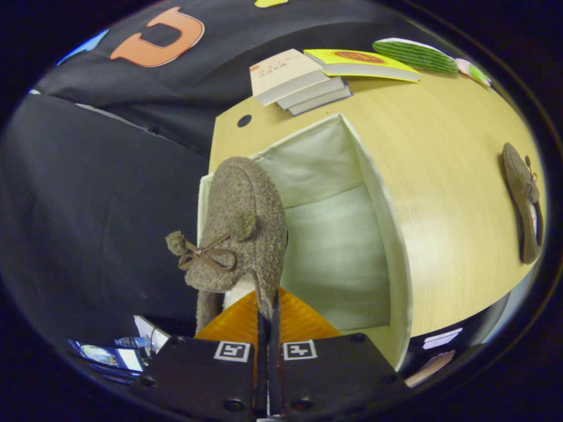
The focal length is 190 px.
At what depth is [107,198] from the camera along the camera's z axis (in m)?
0.522

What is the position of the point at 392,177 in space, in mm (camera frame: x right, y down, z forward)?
(189, -66, 284)

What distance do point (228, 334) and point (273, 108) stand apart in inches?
23.31

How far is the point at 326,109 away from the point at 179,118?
25.39 inches

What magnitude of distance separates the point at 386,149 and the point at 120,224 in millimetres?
894

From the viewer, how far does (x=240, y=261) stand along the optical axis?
0.401ft

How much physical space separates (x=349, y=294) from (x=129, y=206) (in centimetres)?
81.9

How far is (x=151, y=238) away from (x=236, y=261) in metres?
0.770

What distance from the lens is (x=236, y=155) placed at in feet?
1.628

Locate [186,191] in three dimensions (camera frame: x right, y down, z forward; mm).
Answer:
(-448, -108, 833)

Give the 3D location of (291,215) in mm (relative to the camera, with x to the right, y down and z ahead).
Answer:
(18, 9, 344)

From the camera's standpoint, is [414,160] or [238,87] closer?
[414,160]

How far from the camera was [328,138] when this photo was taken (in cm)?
17.9

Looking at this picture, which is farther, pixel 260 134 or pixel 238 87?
pixel 238 87

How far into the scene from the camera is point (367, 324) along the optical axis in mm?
223

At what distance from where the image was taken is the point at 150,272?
65.2 cm

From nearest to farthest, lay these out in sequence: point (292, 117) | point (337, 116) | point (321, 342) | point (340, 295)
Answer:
1. point (321, 342)
2. point (337, 116)
3. point (340, 295)
4. point (292, 117)

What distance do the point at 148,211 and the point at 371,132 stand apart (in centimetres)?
84.0

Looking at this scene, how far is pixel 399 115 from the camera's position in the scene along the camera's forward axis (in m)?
0.301

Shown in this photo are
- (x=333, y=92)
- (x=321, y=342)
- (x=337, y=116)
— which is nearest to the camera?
(x=321, y=342)

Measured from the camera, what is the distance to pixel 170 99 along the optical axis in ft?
1.836

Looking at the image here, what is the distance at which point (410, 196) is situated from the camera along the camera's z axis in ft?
0.853

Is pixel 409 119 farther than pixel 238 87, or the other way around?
pixel 238 87
